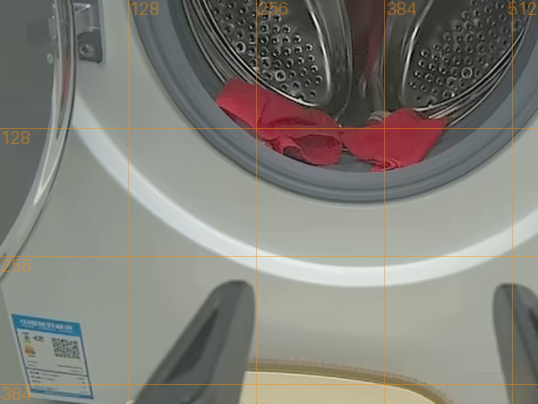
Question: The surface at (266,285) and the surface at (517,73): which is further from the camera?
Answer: surface at (266,285)

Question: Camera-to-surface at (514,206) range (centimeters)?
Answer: 42.3

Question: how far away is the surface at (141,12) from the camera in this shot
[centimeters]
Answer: 39.0

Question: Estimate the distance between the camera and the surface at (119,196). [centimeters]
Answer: 44.6

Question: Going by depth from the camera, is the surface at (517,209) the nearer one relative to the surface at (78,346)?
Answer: yes

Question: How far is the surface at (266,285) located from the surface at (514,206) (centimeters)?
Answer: 19.7

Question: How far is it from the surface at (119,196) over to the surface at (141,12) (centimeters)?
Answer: 12.6

